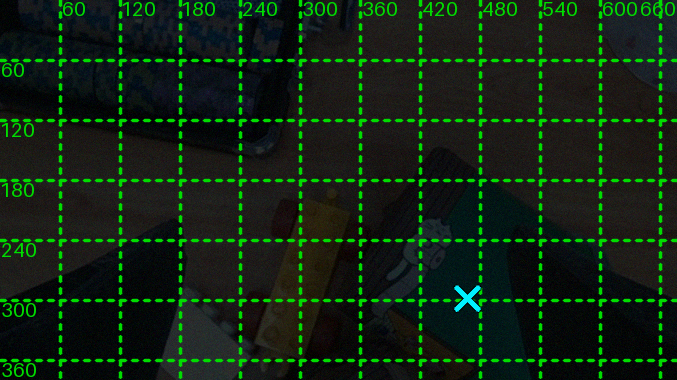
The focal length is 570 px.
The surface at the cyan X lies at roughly 28.6 centimeters from the camera.
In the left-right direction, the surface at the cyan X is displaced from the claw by 6.0 centimeters right.
